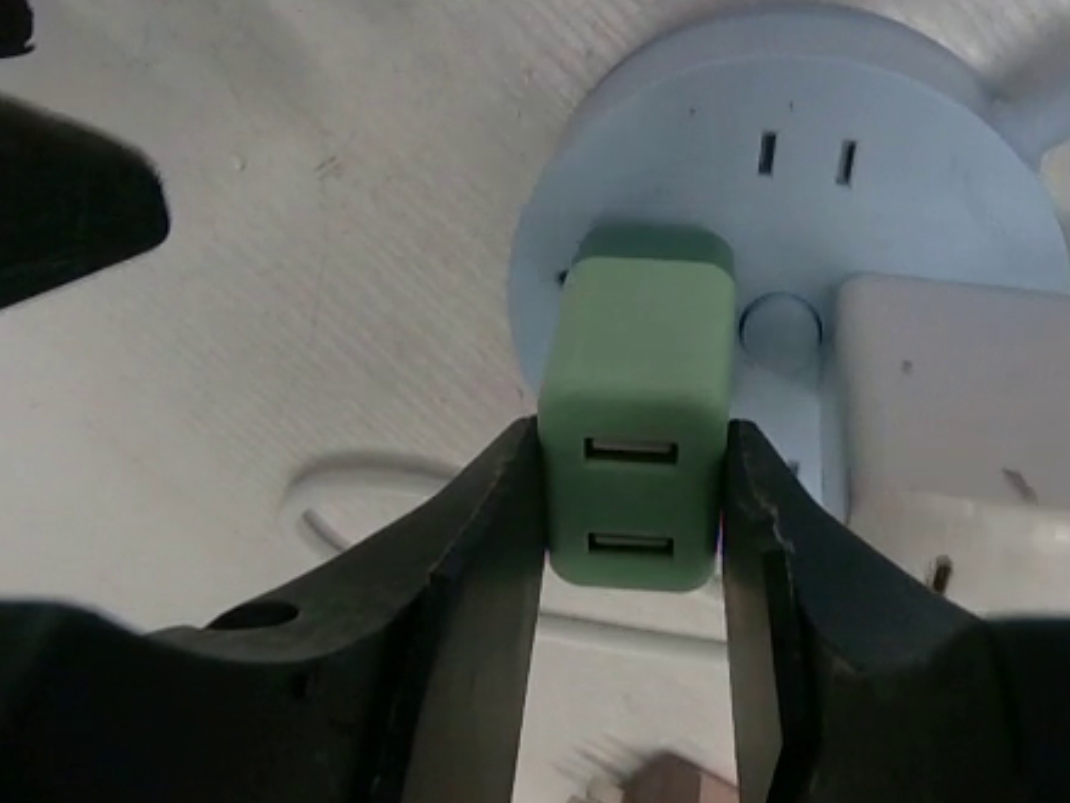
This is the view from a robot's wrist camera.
Suppose the green USB plug got nudged directly toward the round pale-blue power socket. Would it move to the right or left in the image? -> right
Does a band rising from the image's bottom edge touch the round pale-blue power socket before it touches the white adapter? -> no
Turn this photo 90° to the right: does the round pale-blue power socket end up below or above the green USB plug? -> below
If detections are sorted by top-left-origin y in ascending order, which comes first, the green USB plug or the round pale-blue power socket? -> the round pale-blue power socket
